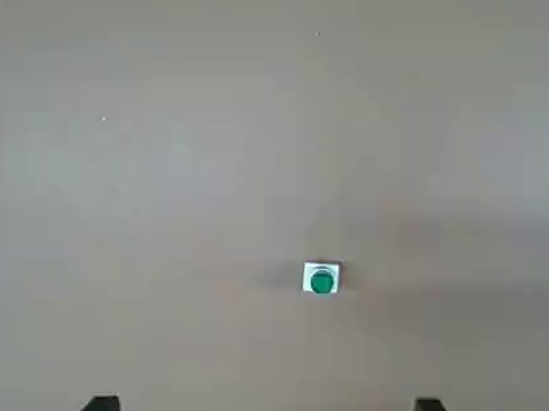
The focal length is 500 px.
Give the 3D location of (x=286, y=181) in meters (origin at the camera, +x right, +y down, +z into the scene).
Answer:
(0.014, -0.027, 0.576)

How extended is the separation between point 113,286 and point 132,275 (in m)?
0.026

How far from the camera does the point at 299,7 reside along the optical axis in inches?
22.50

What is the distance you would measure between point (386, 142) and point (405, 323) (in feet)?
0.690

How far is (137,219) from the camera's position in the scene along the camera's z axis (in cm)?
58.7

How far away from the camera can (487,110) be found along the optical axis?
0.561 metres

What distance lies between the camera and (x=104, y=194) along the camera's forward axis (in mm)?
589

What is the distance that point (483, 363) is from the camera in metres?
0.567

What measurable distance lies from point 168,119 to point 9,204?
21.2 centimetres

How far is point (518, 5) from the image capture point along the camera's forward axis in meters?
0.557

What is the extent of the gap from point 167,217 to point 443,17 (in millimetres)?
382

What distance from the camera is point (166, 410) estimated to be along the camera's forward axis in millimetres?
590

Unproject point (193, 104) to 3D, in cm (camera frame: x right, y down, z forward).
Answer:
(-9.1, -11.4, 58.1)

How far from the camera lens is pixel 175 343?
58.8 cm

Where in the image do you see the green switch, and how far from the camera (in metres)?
[321, 281], 0.507 metres
